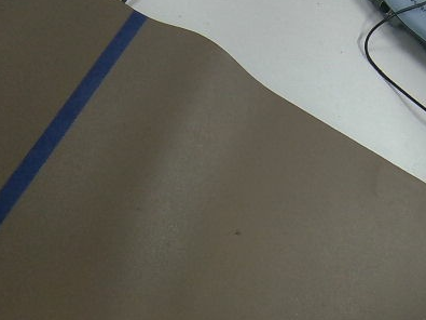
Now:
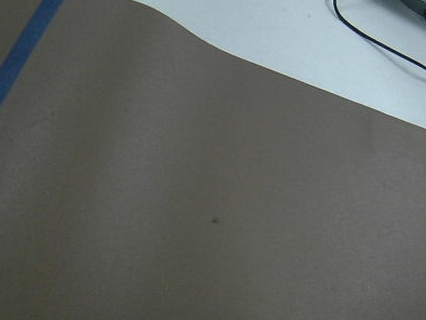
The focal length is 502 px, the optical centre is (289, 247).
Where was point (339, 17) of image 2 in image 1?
[367, 57]
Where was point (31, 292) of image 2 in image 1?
[89, 268]
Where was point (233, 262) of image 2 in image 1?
[248, 269]
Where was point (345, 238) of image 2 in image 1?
[340, 264]
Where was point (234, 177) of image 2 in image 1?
[259, 199]
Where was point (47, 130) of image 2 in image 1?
[117, 136]
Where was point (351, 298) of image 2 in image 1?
[336, 315]
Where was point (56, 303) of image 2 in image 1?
[107, 280]
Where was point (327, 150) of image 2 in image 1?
[338, 188]
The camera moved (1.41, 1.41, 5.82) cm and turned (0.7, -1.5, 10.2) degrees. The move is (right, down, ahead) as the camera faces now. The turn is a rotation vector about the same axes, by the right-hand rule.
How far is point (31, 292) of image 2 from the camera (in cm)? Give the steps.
In image 1: (89, 268)
Lens distortion: small
Without the rotation = (89, 268) rotated by (-0.7, 1.5, -10.2) degrees = (111, 308)
Parallax in x = 111 - 31 = 80 px
Pixels from centre = 111 - 289 = -178 px
Depth = (focal length * move right - pixels from centre * move ahead) / parallax = (502 * 1.41 - (-178) * 5.82) / 80 = (707.82 - (-1035.96)) / 80 = 1743.78 / 80 = 21.8 cm
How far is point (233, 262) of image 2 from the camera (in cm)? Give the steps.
In image 1: (248, 269)
Lens distortion: small
Without the rotation = (248, 269) rotated by (-0.7, 1.5, -10.2) degrees = (266, 281)
Parallax in x = 266 - 233 = 33 px
Pixels from centre = 266 - 289 = -23 px
Depth = (focal length * move right - pixels from centre * move ahead) / parallax = (502 * 1.41 - (-23) * 5.82) / 33 = (707.82 - (-133.86)) / 33 = 841.68 / 33 = 25.5 cm
